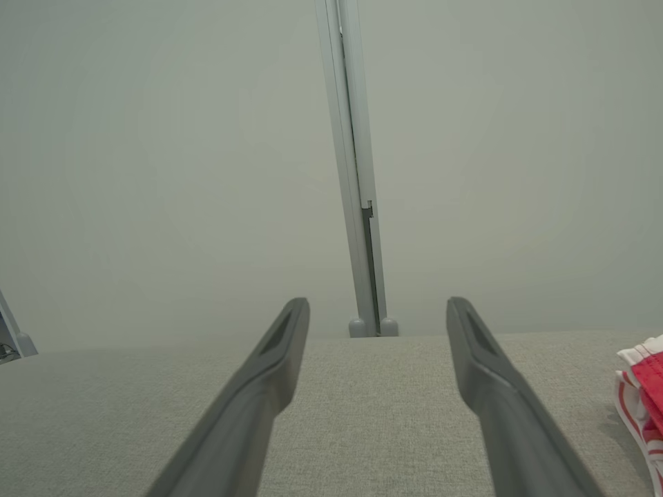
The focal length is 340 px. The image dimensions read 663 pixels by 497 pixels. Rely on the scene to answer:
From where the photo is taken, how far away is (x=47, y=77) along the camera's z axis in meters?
0.79

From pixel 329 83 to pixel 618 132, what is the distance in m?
0.53

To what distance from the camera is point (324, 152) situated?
2.287 ft

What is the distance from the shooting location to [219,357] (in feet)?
1.50

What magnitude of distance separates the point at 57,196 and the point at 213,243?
0.39m

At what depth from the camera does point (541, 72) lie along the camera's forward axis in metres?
0.57

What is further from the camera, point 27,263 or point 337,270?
point 27,263

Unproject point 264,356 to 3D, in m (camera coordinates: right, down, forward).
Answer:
(-0.016, 0.026, 0.084)

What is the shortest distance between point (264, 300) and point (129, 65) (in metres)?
0.55

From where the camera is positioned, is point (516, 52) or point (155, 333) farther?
point (155, 333)

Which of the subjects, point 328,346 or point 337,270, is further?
point 337,270

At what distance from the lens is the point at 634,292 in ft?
2.02

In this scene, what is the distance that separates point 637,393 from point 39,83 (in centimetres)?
112.4

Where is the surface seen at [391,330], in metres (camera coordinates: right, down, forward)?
(0.138, 0.190, 0.766)

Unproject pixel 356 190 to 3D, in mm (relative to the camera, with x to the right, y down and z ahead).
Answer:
(50, -117, 708)

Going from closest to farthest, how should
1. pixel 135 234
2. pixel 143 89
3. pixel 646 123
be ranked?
1. pixel 646 123
2. pixel 143 89
3. pixel 135 234

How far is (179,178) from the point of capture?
78.4 cm

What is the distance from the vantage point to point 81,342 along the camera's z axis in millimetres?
989

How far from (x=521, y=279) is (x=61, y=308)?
45.42 inches

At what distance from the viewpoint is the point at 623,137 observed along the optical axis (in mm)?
557

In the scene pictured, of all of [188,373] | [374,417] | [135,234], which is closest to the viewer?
[374,417]

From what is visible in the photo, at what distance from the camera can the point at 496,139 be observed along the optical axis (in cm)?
61.3

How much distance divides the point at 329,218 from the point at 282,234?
0.11 m
